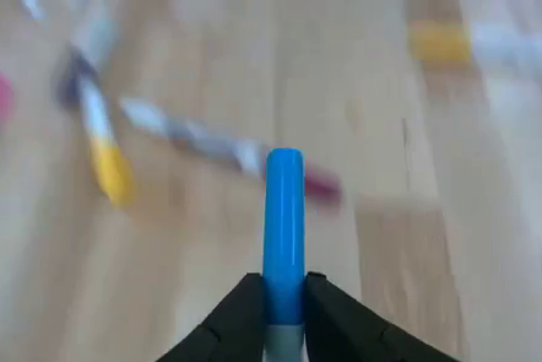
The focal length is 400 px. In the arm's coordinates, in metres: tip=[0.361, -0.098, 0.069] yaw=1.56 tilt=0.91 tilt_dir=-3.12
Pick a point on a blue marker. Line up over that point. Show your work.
Blue marker: at (282, 210)
Going straight down, the gripper lands at: (285, 293)
Offset right in the picture ≈ 0.000 m
Offset up in the picture ≈ 0.018 m
Picture right, in the arm's axes = (cos(yaw), sin(yaw)) = (cos(1.56), sin(1.56)) = (0.011, 1.000)
Picture up, in the arm's axes = (-sin(yaw), cos(yaw)) = (-1.000, 0.011)
Move = offset right × picture right + offset up × picture up = 0.000 × (0.011, 1.000) + 0.018 × (-1.000, 0.011) = (-0.018, 0.000) m
Goal = tip + move = (0.361, -0.098) + (-0.018, 0.000) = (0.343, -0.098) m
Distance to move = √((-0.018)² + 0.000²) = 0.018 m
Lined up to begin with (within 0.02 m)? 0.018 < 0.02, so yes
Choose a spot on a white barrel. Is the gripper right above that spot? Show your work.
White barrel: at (282, 331)
Going straight down, the gripper lands at: (285, 293)
Offset right in the picture ≈ -0.001 m
Offset up in the picture ≈ -0.011 m
Picture right, in the arm's axes = (cos(yaw), sin(yaw)) = (cos(1.56), sin(1.56)) = (0.011, 1.000)
Picture up, in the arm's axes = (-sin(yaw), cos(yaw)) = (-1.000, 0.011)
Move = offset right × picture right + offset up × picture up = -0.001 × (0.011, 1.000) + (-0.011) × (-1.000, 0.011) = (0.011, -0.001) m
Goal = tip + move = (0.361, -0.098) + (0.011, -0.001) = (0.372, -0.099) m
Distance to move = √(0.011² + (-0.001)²) = 0.011 m
Lined up (within 0.02 m)? 0.011 < 0.02, so yes
